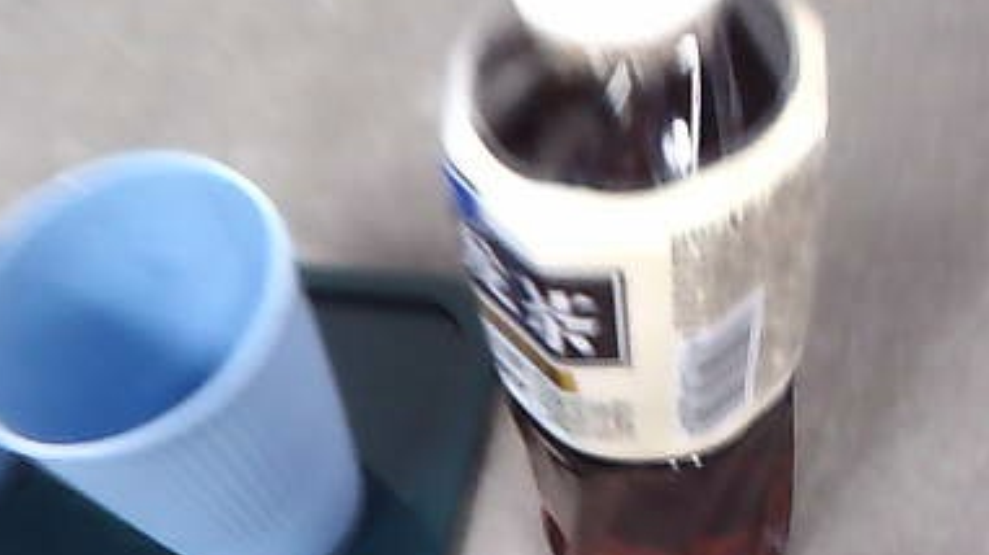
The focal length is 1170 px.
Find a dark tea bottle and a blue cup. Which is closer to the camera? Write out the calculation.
Dark tea bottle: at (637, 112), depth ≈ 16.8 cm
Blue cup: at (128, 341), depth ≈ 32.4 cm
Comparison: 16.8 < 32.4
Closer: dark tea bottle
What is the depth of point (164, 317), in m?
0.325
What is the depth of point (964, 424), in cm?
32.3
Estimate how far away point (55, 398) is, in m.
0.301
